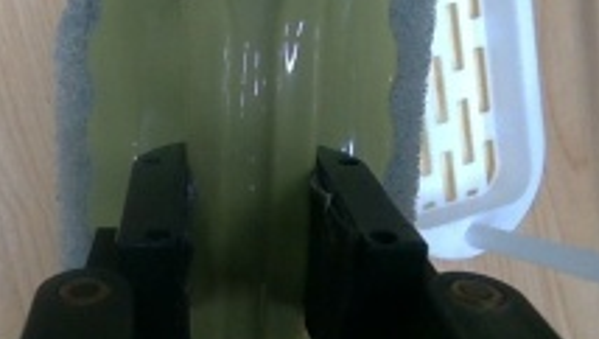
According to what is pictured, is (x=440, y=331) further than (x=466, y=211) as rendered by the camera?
No

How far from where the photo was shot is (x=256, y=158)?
0.10 m

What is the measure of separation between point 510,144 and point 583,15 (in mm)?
69

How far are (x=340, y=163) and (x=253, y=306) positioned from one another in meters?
0.03

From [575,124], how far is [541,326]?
20.4 cm

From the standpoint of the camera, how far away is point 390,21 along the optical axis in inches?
4.70

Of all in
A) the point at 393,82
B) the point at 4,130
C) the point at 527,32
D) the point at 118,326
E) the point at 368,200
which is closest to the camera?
the point at 118,326

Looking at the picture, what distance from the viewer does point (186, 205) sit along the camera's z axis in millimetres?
84

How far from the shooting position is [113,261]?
7.8 cm

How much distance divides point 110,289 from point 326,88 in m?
0.05

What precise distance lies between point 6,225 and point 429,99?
0.459 feet

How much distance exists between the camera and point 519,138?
0.716ft

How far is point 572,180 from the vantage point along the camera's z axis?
0.855ft

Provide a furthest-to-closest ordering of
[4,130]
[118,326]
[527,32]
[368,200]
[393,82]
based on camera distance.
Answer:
[527,32] > [4,130] > [393,82] > [368,200] > [118,326]

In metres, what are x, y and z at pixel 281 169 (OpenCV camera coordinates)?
(-0.003, 0.000, 0.096)

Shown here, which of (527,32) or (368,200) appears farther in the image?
(527,32)

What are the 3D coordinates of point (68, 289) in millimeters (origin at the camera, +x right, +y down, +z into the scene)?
(-28, 15, 70)

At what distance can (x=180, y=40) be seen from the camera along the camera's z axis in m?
0.10

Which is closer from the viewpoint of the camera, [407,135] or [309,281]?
[309,281]

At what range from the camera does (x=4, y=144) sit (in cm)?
16.2

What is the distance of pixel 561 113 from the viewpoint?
25.4cm

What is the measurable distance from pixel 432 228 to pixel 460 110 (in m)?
0.04

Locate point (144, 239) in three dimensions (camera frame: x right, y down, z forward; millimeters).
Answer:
(-20, 9, 75)
